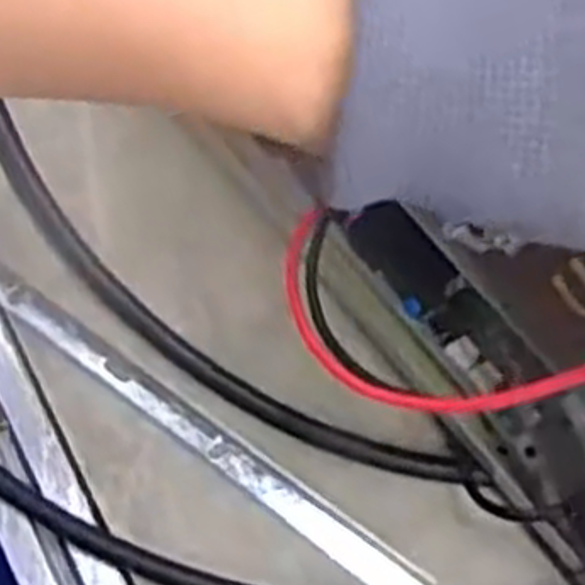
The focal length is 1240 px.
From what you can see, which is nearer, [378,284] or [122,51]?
[122,51]

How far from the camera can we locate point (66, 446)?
0.515 m

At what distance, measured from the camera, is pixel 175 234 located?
1.793 feet

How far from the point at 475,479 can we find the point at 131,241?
179 mm

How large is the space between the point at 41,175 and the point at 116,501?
0.147 meters

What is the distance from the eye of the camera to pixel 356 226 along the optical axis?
0.500 metres

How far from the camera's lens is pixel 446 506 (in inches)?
20.46

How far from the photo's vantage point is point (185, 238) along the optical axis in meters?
0.547

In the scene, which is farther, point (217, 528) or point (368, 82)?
point (217, 528)

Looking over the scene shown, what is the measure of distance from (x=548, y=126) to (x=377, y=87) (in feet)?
0.119

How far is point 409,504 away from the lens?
1.694 ft

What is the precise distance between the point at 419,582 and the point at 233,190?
0.623 feet

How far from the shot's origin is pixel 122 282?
0.534m

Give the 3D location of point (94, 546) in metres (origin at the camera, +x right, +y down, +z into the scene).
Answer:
(-0.081, 0.103, 0.495)

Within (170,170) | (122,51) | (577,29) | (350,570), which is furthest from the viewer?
(170,170)

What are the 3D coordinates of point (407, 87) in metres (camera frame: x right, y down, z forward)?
(0.024, -0.043, 0.262)

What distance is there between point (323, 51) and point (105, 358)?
0.928ft

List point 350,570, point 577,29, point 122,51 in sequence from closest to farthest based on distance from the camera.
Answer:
point 577,29, point 122,51, point 350,570

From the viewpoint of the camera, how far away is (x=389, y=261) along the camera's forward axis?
50.0cm

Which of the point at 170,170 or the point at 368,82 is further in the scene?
the point at 170,170

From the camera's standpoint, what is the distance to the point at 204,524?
508mm

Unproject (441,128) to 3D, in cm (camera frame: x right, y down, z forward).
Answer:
(3.1, -3.4, 26.4)

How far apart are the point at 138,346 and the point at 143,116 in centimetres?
10.6
